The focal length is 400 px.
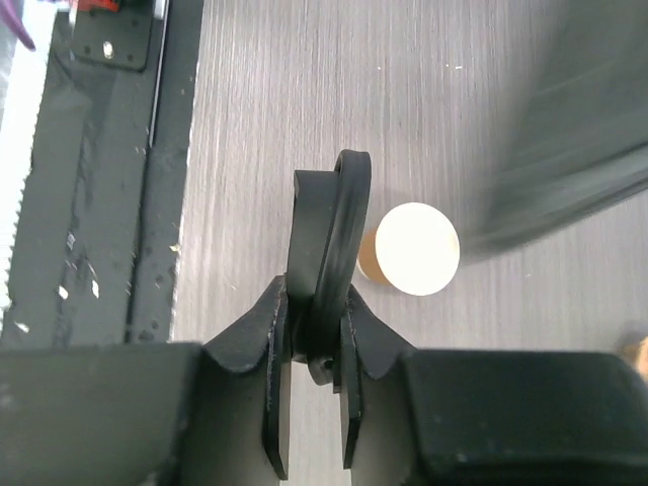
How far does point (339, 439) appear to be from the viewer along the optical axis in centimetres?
42.5

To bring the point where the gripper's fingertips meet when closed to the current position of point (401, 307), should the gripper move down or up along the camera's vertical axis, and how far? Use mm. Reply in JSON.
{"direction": "down", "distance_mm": 58}

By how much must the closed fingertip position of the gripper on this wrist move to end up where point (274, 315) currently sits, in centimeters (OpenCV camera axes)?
(-1.1, 0.1, -4.4)

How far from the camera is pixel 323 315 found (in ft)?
0.36

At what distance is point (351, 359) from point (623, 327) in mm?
637

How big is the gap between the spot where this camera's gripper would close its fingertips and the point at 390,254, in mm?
227

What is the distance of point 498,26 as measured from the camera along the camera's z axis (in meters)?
0.56

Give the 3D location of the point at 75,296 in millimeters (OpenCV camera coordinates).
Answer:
(-239, 51, 375)

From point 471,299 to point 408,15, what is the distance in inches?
14.90

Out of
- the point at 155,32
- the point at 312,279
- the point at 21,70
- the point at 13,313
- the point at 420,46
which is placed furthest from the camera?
the point at 420,46

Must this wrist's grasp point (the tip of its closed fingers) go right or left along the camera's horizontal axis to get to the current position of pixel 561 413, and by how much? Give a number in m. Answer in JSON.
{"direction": "right", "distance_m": 0.022}

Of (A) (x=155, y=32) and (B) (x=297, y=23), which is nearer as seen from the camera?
(A) (x=155, y=32)

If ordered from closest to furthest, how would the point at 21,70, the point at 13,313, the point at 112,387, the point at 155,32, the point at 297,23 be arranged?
the point at 112,387
the point at 13,313
the point at 21,70
the point at 155,32
the point at 297,23

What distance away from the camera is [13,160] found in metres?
0.37

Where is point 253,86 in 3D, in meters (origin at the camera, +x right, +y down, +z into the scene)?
(-0.082, -0.178, 0.451)

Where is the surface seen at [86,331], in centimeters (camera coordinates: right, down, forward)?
(-22.8, 8.5, 37.4)

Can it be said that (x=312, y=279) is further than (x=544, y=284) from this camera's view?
No

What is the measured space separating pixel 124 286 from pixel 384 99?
1.201 feet

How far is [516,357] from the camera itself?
1.38 inches

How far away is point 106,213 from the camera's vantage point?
391 mm

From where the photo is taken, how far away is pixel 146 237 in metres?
0.40

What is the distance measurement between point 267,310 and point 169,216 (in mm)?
340

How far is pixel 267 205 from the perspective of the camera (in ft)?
1.44

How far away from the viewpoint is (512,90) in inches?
21.68

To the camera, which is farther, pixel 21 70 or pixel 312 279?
pixel 21 70

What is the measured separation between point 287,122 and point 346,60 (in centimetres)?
11.6

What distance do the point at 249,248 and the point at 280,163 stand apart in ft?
0.34
